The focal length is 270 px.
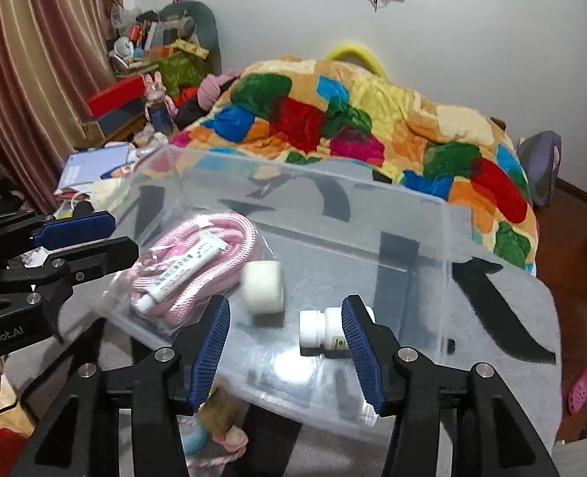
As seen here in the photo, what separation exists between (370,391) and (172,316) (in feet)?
0.489

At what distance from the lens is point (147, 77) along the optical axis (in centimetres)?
89.6

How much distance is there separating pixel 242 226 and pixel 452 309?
19.2 cm

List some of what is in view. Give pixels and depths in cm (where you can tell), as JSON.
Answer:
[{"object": "small white bottle", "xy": [317, 330], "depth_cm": 16.5}, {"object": "coiled pink rope", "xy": [218, 233]}, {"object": "white bandage roll", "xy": [263, 287], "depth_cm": 17.5}, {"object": "clear plastic bin", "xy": [420, 216]}, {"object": "white ointment tube", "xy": [182, 271], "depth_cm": 18.4}]

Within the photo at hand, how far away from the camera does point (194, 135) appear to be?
589 millimetres

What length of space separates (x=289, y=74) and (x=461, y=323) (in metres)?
0.679

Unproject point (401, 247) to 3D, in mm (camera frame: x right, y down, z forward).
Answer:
(93, 8, 223)

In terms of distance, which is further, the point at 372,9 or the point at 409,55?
the point at 409,55

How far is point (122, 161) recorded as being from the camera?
28.65 inches

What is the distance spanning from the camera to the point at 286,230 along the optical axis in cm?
25.6

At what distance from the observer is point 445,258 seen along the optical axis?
142 millimetres

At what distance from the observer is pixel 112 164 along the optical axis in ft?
2.330

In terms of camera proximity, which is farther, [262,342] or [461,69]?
[461,69]

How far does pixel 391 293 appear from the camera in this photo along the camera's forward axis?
20.9 centimetres

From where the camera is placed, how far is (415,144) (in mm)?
629

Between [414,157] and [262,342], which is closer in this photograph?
[262,342]

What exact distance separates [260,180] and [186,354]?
0.558 ft

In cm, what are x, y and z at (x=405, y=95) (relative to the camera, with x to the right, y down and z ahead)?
(32.0, -39.9, 64.4)
